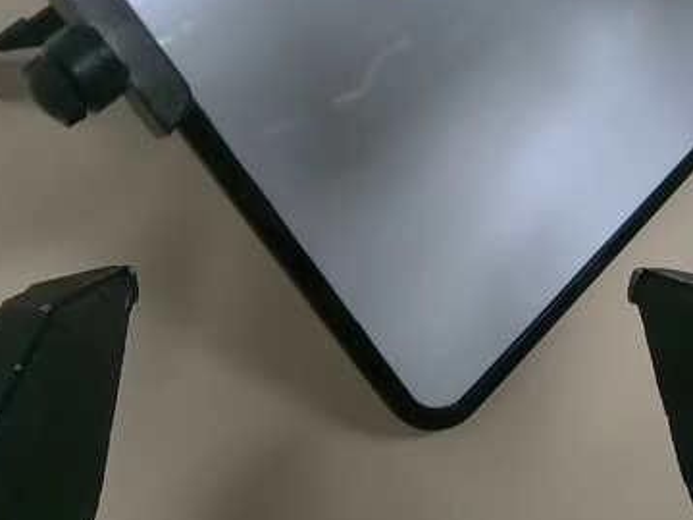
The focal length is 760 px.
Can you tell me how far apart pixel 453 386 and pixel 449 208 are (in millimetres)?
31

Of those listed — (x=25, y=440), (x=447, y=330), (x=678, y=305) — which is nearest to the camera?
(x=25, y=440)

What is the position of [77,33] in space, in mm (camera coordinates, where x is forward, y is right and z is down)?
(98, -36, -30)

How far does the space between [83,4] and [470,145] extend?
0.069 metres

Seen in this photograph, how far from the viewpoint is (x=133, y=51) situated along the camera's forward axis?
101mm

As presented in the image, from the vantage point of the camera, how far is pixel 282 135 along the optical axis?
0.121 metres

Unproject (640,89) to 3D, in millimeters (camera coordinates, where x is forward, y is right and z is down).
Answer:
(151, 58, -34)

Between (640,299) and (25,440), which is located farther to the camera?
(640,299)

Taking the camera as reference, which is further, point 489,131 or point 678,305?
point 489,131

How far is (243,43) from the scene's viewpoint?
4.68 inches

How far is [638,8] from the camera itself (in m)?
0.149

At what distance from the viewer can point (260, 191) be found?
0.394ft

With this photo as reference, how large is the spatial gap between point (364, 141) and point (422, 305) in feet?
0.097

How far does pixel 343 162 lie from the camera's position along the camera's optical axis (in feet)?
0.412

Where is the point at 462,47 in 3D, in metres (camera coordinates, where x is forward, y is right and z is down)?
(0.135, 0.021, -0.038)

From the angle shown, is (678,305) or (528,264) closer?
(678,305)

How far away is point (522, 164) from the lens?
0.140 m

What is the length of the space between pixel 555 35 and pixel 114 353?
99 mm

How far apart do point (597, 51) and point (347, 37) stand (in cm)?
5.3

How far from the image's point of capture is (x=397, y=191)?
130 mm

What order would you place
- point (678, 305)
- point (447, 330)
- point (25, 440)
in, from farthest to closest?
1. point (447, 330)
2. point (678, 305)
3. point (25, 440)

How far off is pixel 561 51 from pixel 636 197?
3.3 cm

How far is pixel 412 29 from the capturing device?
13.1cm
